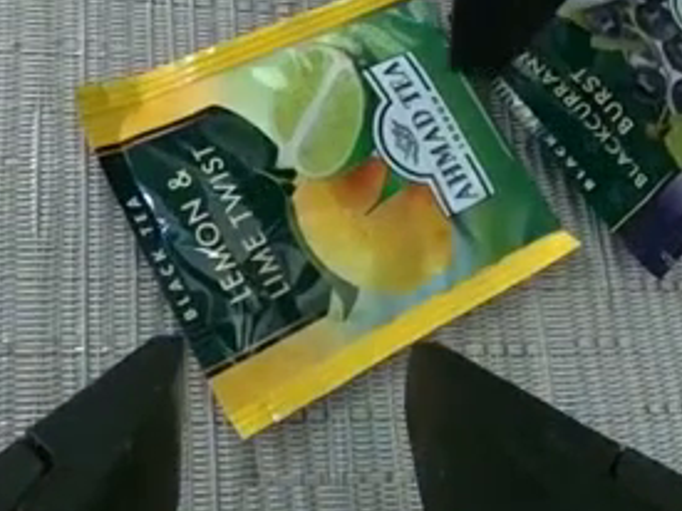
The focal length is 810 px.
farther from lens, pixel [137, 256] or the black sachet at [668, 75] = black sachet at [668, 75]
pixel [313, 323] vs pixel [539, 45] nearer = pixel [313, 323]
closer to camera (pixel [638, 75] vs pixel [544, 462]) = pixel [544, 462]
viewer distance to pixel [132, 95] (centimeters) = 13.9
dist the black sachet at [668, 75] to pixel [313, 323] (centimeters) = 9.6
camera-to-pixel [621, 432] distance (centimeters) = 15.3
